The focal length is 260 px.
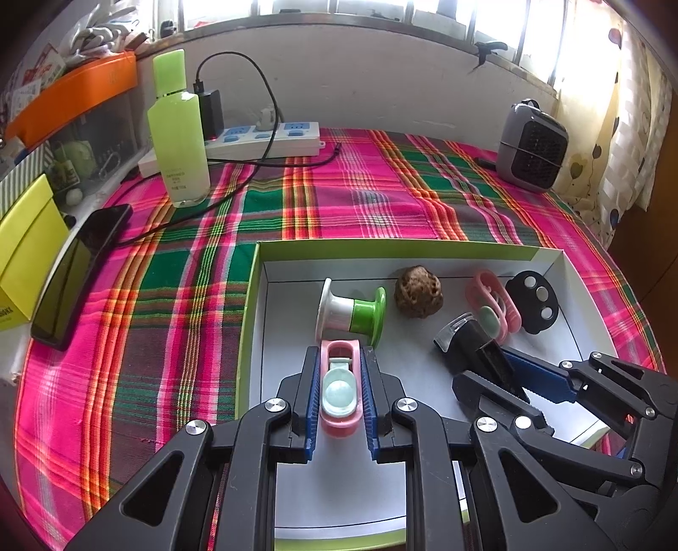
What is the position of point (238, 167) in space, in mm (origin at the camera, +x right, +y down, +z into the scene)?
(-118, -142, 269)

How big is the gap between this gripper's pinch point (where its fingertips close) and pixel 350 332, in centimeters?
1.4

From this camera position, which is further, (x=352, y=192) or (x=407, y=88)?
(x=407, y=88)

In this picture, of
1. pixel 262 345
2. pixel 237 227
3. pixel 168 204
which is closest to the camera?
pixel 262 345

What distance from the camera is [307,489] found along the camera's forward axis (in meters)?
0.093

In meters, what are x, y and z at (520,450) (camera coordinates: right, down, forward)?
(0.052, 0.046, 0.050)

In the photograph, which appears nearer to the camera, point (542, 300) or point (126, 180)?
point (542, 300)

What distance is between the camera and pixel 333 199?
228mm

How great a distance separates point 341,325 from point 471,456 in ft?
0.271

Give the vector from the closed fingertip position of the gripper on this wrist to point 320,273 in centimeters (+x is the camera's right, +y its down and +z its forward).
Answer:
(-1.1, -4.4, 2.8)

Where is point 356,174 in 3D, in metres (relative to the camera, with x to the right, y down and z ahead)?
(0.019, -0.122, 0.262)

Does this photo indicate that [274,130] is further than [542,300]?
Yes

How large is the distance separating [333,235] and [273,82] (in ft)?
1.249

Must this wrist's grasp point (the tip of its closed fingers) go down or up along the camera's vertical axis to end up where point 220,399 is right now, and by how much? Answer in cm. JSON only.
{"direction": "down", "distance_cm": 2.3}

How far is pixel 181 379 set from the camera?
0.121 metres

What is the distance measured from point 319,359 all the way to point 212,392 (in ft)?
0.210

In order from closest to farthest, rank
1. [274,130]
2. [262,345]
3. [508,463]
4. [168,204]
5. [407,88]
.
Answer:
1. [508,463]
2. [262,345]
3. [168,204]
4. [274,130]
5. [407,88]

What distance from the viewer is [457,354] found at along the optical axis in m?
0.126

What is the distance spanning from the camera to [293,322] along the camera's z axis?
0.148 m

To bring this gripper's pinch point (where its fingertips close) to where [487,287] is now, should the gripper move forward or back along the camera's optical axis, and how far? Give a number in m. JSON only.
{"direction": "forward", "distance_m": 0.023}

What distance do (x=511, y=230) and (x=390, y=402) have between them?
245 millimetres

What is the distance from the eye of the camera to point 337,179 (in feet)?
0.835

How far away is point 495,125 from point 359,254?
22.76 inches

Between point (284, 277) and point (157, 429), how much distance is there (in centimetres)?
12.0

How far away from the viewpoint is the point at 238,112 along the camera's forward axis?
380mm

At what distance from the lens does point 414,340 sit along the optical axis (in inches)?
5.76

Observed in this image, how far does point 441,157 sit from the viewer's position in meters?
0.334
